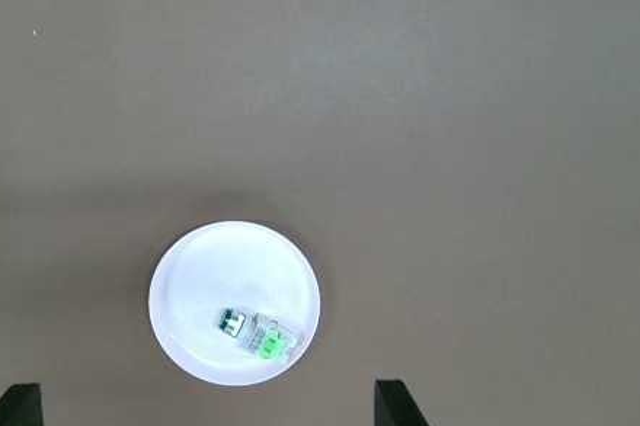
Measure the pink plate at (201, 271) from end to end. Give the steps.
Physical size ≈ 18.4 cm
Edges: (149, 303), (320, 303)
Apparent size = 320 - 149 = 171 px
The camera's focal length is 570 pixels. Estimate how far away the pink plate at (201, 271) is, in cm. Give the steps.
Distance from the camera = focal length * physical size / apparent size = 570 * 18.4 / 171 = 61.3 cm
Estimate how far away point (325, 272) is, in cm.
61.3
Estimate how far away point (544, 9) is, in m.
0.571
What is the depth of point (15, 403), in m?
0.136
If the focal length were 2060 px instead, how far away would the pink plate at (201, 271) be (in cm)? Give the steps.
Distance from the camera = focal length * physical size / apparent size = 2060 * 18.4 / 171 = 221.7 cm
